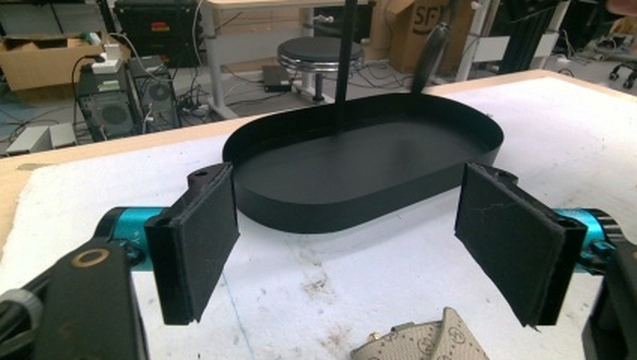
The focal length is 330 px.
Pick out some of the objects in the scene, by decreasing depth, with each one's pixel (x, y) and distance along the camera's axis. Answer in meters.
1. brown cardboard box: [412, 21], 2.514 m
2. black plastic crate: [176, 51], 2.421 m
3. black plastic crate: [135, 20], 2.305 m
4. brown cardboard box: [36, 62], 2.006 m
5. white desk: [218, 53], 1.705 m
6. black computer tower: [150, 77], 1.408 m
7. black computer tower: [108, 108], 1.237 m
8. black round stool: [319, 56], 1.082 m
9. white desk: [568, 141], 0.398 m
10. black oval tray: [304, 170], 0.319 m

